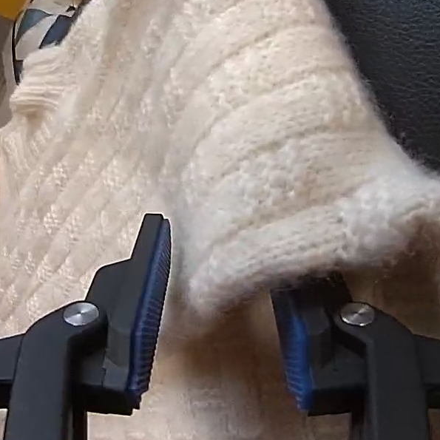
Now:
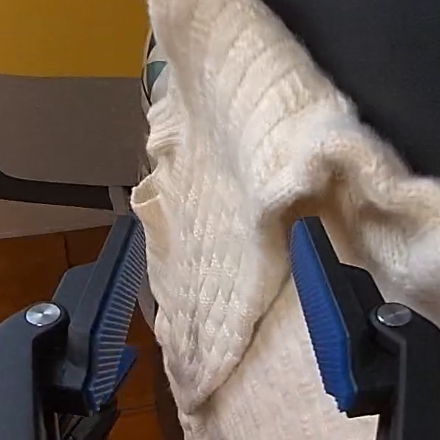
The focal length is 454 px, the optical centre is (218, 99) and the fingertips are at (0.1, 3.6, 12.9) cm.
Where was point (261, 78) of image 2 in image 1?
[300, 54]
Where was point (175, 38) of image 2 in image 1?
out of view
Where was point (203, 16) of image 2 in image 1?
out of view
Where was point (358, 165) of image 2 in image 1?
out of view
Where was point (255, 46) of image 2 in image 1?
[302, 9]
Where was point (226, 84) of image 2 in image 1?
[225, 34]
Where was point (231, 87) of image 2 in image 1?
[235, 42]
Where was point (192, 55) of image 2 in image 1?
out of view
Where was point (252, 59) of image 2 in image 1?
[292, 22]
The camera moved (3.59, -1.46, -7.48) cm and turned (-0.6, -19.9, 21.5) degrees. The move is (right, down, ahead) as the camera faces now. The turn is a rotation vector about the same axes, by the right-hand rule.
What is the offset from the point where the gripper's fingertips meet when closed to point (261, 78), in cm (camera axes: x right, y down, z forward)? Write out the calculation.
Same point in image 1: (300, 54)
Lens distortion: small
Corrected for the turn = (300, 54) rotated by (0.6, 19.9, -21.5) degrees = (450, -19)
Shift in x = 450 - 261 = 189 px
Pixels from centre = 450 - 218 = 232 px
Depth = (focal length * move right - pixels from centre * move ahead) / shift = (454 * 3.59 - 232 * (-7.48)) / 189 = (1629.86 - (-1735.36)) / 189 = 3365.22 / 189 = 17.8 cm
Right of the camera = (x - centre x) * depth / focal length = (261 - 218) * 17.8 / 454 = 1.7 cm
Down from the camera = (y - centre y) * depth / focal length = (78 - 99) * 17.8 / 454 = -0.8 cm
From the fingertips = (right, down, depth) - fingertips = (1.7, -0.8, 17.8) - (0.1, 3.6, 12.9) = (1.6, -4.4, 4.9) cm
Between the fingers? no
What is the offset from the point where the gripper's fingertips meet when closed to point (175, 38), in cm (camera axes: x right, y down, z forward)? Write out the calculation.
Same point in image 1: out of view, so can't triangulate
Estimated depth ~ 23.1 cm
Right of the camera = (x - centre x) * depth / focal length = (175 - 218) * 23.1 / 454 = -2.2 cm
Down from the camera = (y - centre y) * depth / focal length = (38 - 99) * 23.1 / 454 = -3.1 cm
From the fingertips = (right, down, depth) - fingertips = (-2.2, -3.1, 23.1) - (0.1, 3.6, 12.9) = (-2.3, -6.7, 10.2) cm
Between the fingers? no
